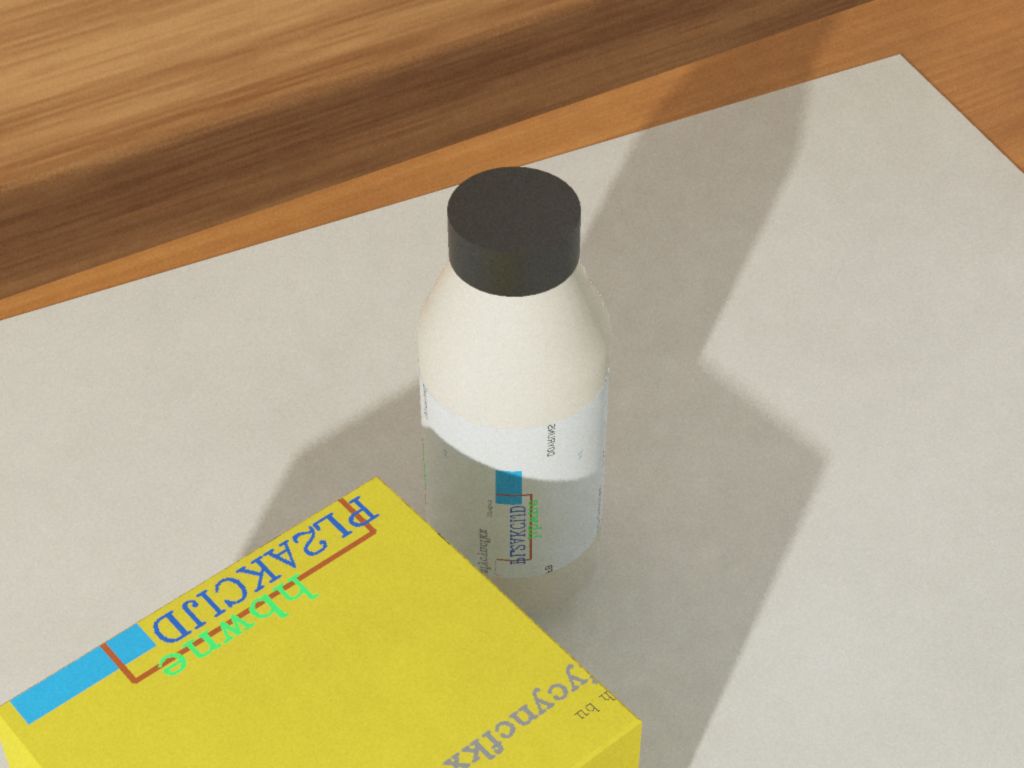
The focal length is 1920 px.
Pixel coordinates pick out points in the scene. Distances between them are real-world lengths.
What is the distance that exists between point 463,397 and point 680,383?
0.127m

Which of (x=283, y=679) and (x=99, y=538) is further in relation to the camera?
(x=99, y=538)

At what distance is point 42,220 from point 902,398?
1.687ft

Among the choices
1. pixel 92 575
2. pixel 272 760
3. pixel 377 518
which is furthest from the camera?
pixel 92 575

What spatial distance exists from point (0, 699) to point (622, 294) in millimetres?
219

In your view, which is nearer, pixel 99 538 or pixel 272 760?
pixel 272 760

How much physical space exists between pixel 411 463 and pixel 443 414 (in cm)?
8.2

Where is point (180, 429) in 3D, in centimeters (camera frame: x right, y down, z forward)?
(-9.4, 1.3, 54.2)

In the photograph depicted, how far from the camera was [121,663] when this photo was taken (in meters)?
0.395

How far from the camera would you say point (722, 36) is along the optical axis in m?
1.082

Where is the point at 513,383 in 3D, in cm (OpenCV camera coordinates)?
(0.0, 0.0, 43.6)

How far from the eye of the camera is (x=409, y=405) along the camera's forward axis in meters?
0.548

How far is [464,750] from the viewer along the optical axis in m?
0.380

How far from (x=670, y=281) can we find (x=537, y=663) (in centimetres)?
21.4

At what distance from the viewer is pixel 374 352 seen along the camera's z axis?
1.848 feet

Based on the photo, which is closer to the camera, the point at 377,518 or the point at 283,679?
the point at 283,679

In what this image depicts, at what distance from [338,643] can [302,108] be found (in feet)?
1.970

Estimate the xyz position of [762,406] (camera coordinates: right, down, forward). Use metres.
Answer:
(0.072, 0.006, 0.548)

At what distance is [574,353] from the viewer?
43.9 centimetres

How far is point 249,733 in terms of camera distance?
1.257ft

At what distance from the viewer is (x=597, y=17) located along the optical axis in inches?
40.33

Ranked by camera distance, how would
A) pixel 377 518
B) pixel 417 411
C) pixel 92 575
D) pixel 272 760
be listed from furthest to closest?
pixel 417 411, pixel 92 575, pixel 377 518, pixel 272 760

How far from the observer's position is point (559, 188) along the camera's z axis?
1.421 ft
